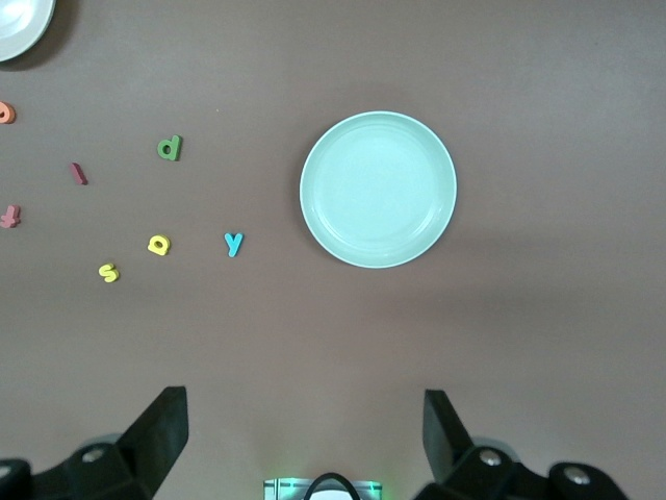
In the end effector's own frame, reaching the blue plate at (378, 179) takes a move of 70 millimeters to the right, 111 millimeters up and 379 millimeters forward.
